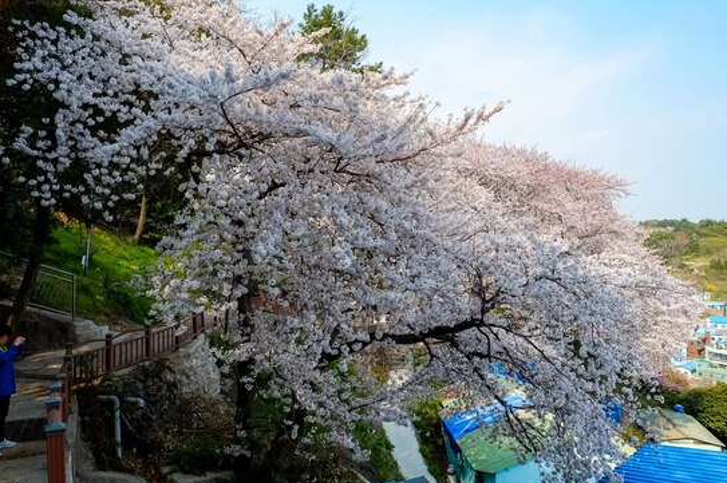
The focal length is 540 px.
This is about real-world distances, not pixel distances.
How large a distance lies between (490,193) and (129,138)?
17812 millimetres

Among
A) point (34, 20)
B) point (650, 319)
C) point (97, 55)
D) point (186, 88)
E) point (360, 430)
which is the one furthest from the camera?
point (650, 319)

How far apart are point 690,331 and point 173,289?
875 inches

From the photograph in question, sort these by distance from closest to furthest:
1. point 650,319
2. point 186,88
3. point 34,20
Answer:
point 186,88 → point 34,20 → point 650,319

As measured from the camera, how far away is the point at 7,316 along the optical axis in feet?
43.5

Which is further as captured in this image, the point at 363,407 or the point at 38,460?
the point at 363,407

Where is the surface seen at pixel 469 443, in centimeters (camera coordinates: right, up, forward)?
(283, -540, 1455)

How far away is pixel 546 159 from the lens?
29714mm

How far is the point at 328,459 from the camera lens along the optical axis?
922 cm

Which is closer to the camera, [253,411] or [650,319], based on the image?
[253,411]

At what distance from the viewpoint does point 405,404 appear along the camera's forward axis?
9207 mm

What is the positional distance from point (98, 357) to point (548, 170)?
24.4m

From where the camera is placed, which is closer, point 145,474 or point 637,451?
point 145,474

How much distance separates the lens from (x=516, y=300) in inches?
305

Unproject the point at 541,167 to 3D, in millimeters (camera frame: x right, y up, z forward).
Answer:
(9272, 3842, 28145)

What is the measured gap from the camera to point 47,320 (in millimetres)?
14194

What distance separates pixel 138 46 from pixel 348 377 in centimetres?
694

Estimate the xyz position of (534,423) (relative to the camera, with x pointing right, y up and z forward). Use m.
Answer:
(4.00, -4.24, 12.68)

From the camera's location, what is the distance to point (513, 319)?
8990 mm

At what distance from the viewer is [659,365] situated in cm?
2257

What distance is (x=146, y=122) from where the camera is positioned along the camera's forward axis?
658 cm

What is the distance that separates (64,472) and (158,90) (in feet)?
14.8

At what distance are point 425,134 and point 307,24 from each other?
62.2 ft
